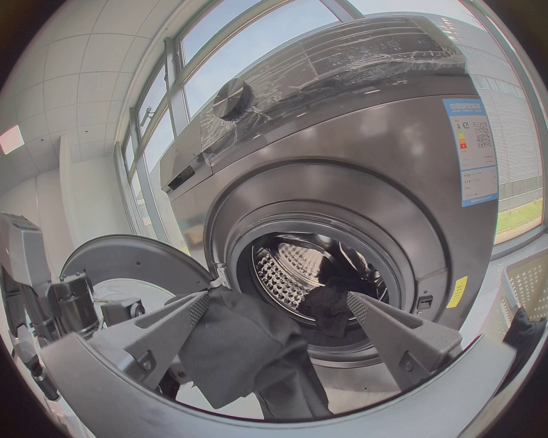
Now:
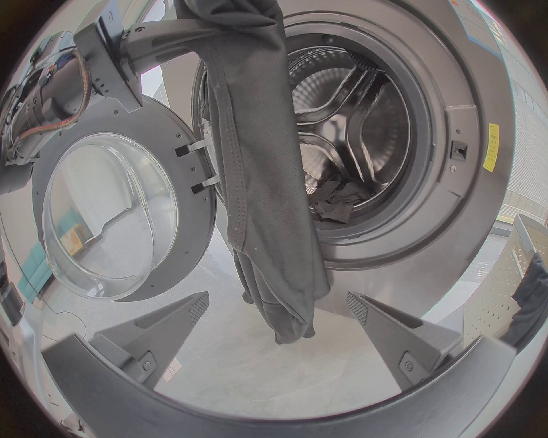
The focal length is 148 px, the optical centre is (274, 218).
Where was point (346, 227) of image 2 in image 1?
[341, 344]
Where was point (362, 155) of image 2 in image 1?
[355, 254]
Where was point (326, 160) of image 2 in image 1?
[323, 257]
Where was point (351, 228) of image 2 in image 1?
[346, 347]
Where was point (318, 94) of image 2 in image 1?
hidden
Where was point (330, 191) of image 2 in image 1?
[329, 301]
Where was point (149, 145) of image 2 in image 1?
[173, 291]
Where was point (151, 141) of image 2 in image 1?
[175, 288]
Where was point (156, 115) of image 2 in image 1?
[175, 267]
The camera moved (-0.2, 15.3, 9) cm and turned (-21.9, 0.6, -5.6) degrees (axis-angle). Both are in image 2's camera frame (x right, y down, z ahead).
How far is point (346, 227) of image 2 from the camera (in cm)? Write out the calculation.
Match in image 1: (341, 344)
Lens distortion: too large to triangulate
Depth ~ 22.7 cm
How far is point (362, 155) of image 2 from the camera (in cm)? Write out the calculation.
Match in image 1: (355, 254)
Lens distortion: too large to triangulate
Depth ~ 37.3 cm
